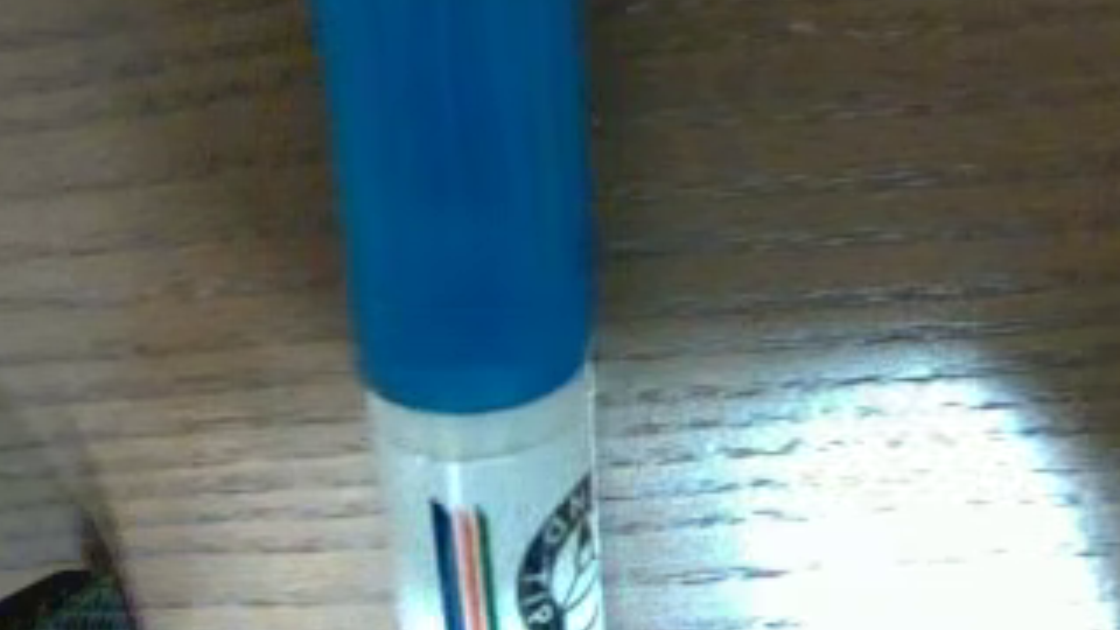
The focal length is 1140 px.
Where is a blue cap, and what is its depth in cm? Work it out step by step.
Pixel: (449, 82)
Opposite edges: (327, 66), (582, 52)
Span in pixels = √((582 − 327)² + (66 − 52)²) = 255 px
Real span ≈ 1.4 cm
Depth = focal length × real span / span in pixels = 1140 × 1.4 / 255 = 6.3 cm
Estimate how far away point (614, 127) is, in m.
0.073
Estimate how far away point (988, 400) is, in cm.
8.2
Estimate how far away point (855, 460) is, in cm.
8.4
